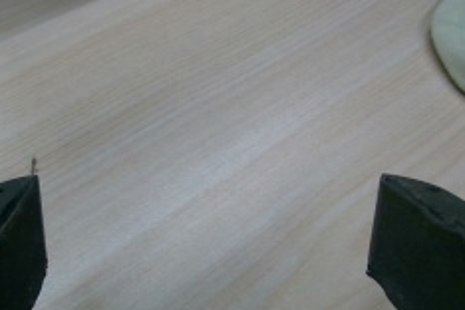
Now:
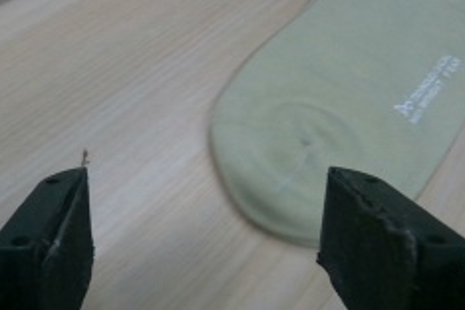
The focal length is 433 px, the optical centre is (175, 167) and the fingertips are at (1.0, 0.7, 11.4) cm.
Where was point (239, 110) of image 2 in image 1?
[456, 17]
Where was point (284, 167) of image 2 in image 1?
out of view
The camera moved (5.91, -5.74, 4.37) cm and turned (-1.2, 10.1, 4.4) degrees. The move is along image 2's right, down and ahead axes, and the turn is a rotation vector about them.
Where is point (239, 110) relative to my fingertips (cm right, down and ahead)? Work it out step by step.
Match in image 1: (456, 17)
Lens distortion: small
Without the rotation = (456, 17) rotated by (1.2, -10.1, -4.4) degrees = (348, 4)
Disparity in x = 348 − 239 = 109 px
Pixels from centre = 348 − 175 = 173 px
Depth = (focal length × move right − pixels from centre × move ahead) / disparity = (433 × 5.91 − 173 × 4.37) / 109 = (2559.03 − 756.01) / 109 = 1803.02 / 109 = 16.5 cm
Right of the camera = (x − centre x) × depth / focal length = (239 − 175) × 16.5 / 433 = 2.4 cm
Down from the camera = (y − centre y) × depth / focal length = (110 − 167) × 16.5 / 433 = -2.2 cm
Offset = (right, down, depth) − fingertips = (2.4, -2.2, 16.5) − (1.0, 0.7, 11.4) = (1.4, -2.9, 5.1) cm
Between the fingers? no
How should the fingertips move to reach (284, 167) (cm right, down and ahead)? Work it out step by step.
Match in image 1: out of view, so can't triangulate
Depth ≈ 15.2 cm
Right of the camera = (x − centre x) × depth / focal length = (284 − 175) × 15.2 / 433 = 3.8 cm
Down from the camera = (y − centre y) × depth / focal length = (167 − 167) × 15.2 / 433 = 0.0 cm
Offset = (right, down, depth) − fingertips = (3.8, 0.0, 15.2) − (1.0, 0.7, 11.4) = (2.8, -0.7, 3.8) cm
Between the fingers? no
